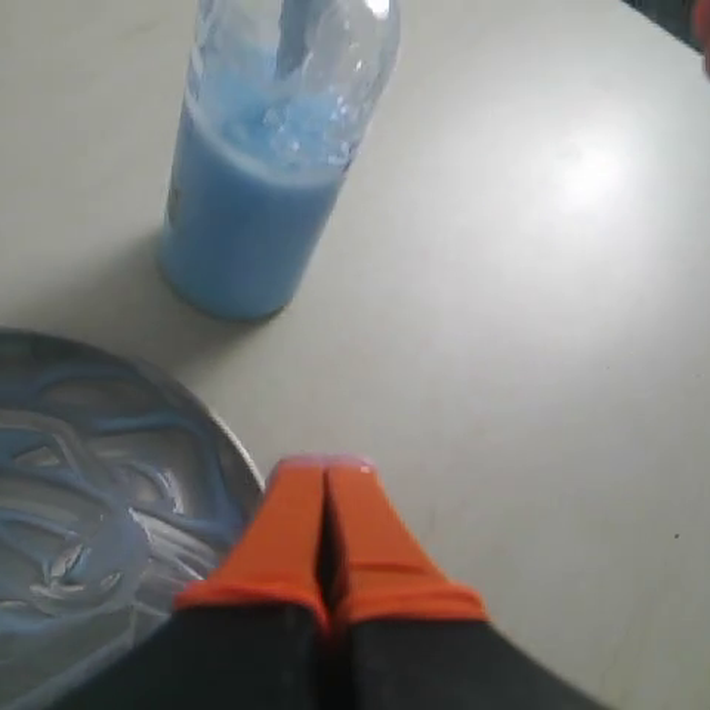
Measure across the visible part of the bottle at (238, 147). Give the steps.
Real size ≈ 8.1 cm
Opposite edges: (176, 137), (350, 165)
Size in pixels = √((350 - 176)² + (165 - 137)²) = 176 px
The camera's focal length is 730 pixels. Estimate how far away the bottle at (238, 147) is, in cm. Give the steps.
Depth = focal length · real size / size in pixels = 730 · 8.1 / 176 = 33.6 cm
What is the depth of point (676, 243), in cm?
57.0
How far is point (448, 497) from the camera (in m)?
0.397
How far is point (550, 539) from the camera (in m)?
0.400
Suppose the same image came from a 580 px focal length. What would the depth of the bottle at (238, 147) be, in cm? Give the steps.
Depth = focal length · real size / size in pixels = 580 · 8.1 / 176 = 26.7 cm
